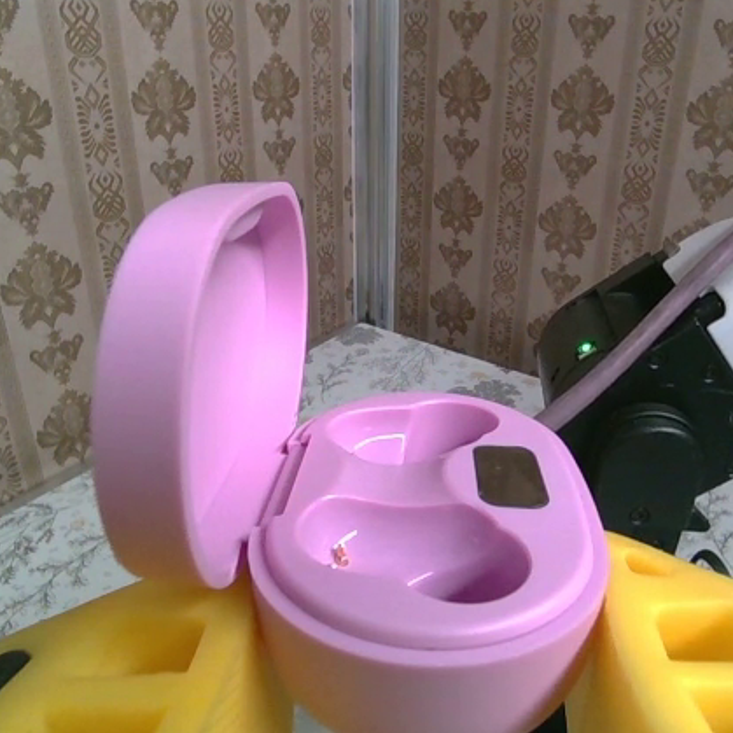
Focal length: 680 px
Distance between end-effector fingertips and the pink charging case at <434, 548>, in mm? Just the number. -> 17
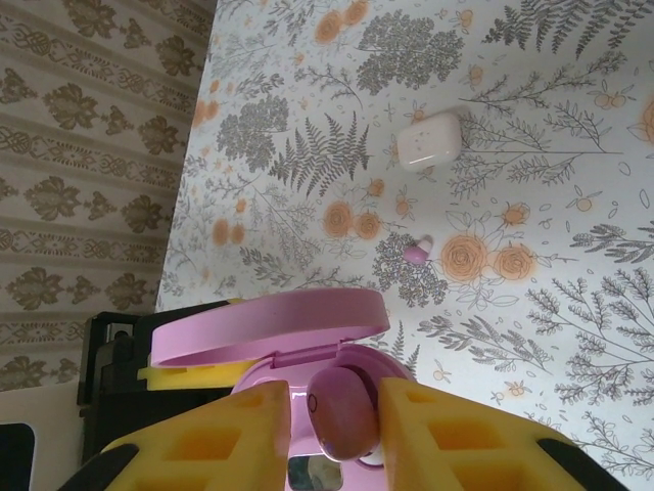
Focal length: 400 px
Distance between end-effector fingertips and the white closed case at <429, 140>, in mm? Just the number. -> 302
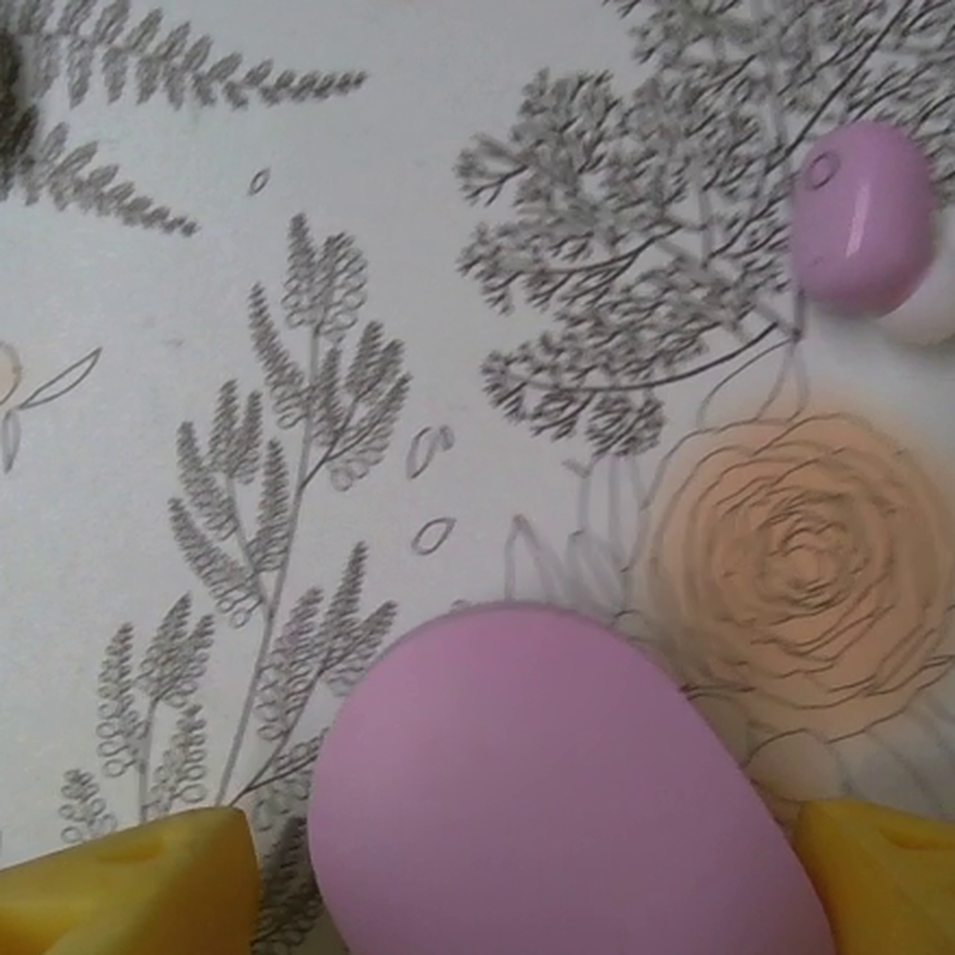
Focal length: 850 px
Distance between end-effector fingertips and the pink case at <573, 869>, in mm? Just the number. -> 24
